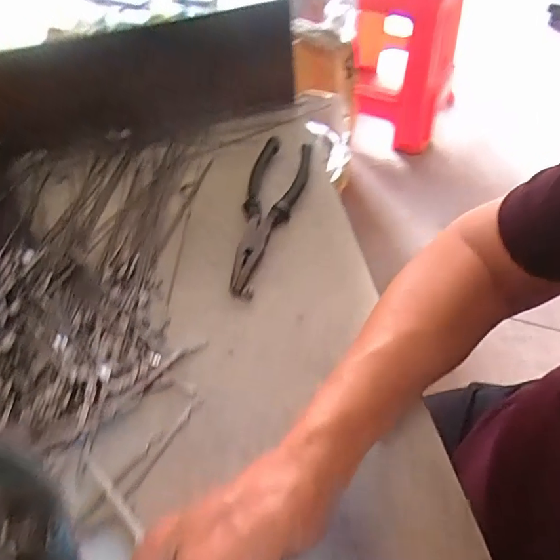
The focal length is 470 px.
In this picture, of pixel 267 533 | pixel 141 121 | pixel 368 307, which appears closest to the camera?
pixel 267 533

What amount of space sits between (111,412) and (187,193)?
0.732 ft

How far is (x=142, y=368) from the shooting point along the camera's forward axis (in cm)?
36.0

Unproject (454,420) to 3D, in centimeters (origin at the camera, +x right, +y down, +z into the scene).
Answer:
(17.3, 13.9, 47.8)

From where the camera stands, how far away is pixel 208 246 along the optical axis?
1.443 feet

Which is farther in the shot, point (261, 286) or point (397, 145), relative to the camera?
point (397, 145)

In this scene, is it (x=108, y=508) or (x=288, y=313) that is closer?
(x=108, y=508)

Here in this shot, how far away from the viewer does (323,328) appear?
0.381 meters

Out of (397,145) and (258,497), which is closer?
(258,497)

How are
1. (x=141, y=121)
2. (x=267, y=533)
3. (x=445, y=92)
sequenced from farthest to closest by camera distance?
1. (x=445, y=92)
2. (x=141, y=121)
3. (x=267, y=533)

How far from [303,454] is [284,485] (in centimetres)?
1.7

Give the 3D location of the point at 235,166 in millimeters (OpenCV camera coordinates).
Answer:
(-47, -118, 491)

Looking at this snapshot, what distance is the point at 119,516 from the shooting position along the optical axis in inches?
12.22

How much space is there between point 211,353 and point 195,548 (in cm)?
17.0

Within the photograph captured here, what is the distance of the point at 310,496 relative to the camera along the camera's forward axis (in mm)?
234

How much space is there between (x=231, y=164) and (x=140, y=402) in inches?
10.15

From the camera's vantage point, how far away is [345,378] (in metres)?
0.275

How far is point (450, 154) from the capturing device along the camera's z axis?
6.012 feet

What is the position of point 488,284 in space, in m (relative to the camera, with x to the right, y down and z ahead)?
(0.136, 0.003, 0.313)

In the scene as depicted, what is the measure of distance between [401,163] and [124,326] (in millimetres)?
1437

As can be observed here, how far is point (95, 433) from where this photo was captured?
13.12 inches

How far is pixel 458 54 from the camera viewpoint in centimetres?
148.5

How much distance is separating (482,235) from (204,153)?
1.003ft
